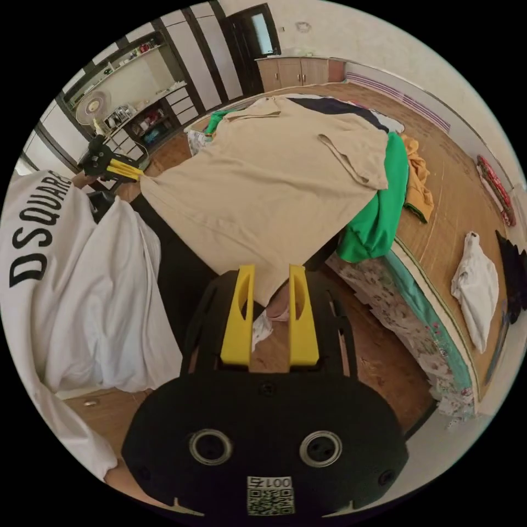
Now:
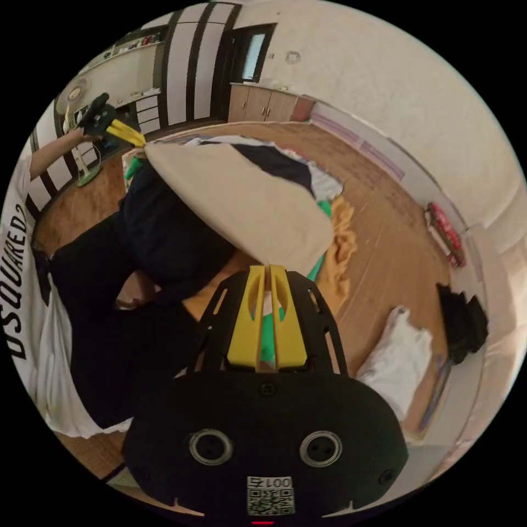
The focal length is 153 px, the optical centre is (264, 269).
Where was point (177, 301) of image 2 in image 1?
moved
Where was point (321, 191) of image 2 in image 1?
[390, 126]
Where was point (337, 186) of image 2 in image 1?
[400, 125]
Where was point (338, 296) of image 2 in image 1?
[427, 205]
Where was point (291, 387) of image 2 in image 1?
on the gripper
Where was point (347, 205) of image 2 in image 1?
[412, 138]
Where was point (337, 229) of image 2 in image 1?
[410, 154]
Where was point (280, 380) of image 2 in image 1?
on the gripper
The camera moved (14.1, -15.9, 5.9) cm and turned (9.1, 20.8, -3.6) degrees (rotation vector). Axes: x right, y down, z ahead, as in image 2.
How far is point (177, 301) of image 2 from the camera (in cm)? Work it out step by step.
Same point in image 1: it moved, so can't triangulate
Estimated depth ≈ 23.8 cm
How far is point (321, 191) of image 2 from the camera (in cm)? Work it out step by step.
Same point in image 1: (390, 126)
Lens distortion: too large to triangulate
Estimated depth ≈ 41.7 cm
